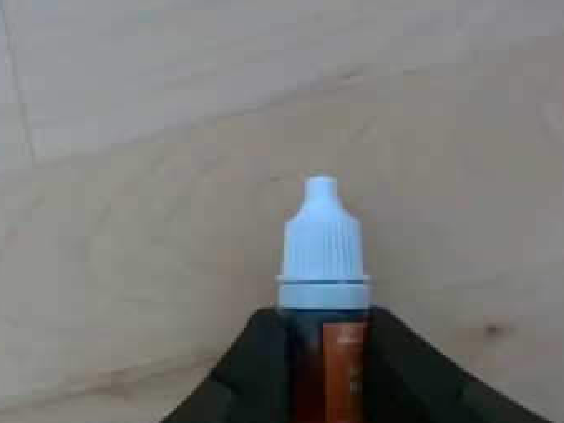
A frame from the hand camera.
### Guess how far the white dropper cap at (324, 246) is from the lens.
About 0.092 metres.

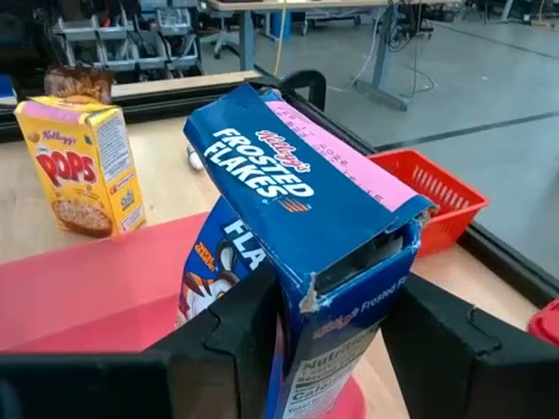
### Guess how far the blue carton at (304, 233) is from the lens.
About 0.079 metres.

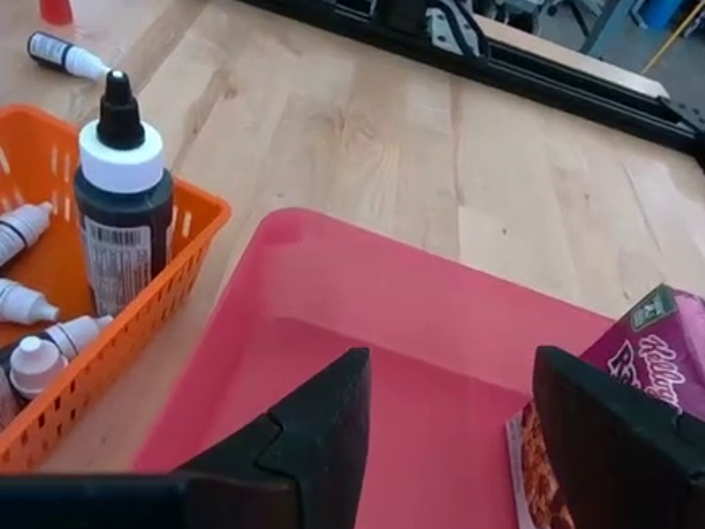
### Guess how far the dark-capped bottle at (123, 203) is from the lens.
About 0.200 metres.

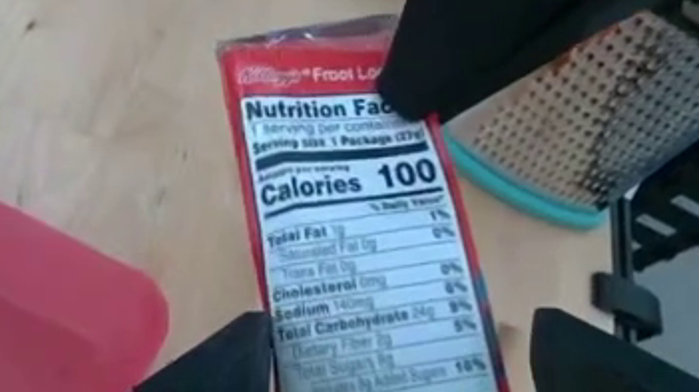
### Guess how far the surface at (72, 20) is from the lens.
About 0.341 metres.

